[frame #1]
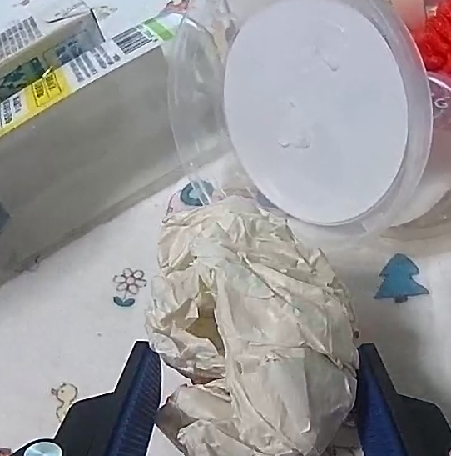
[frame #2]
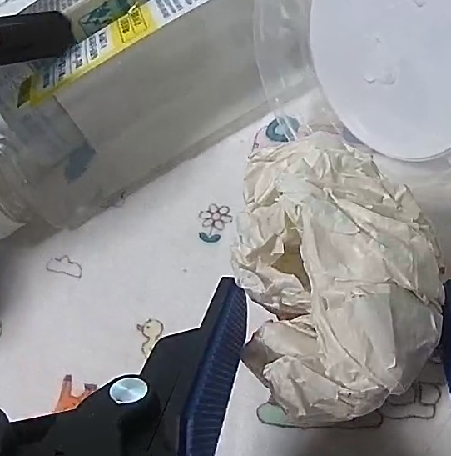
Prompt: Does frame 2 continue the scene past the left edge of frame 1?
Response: Yes.

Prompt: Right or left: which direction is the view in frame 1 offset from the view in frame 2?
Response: Right.

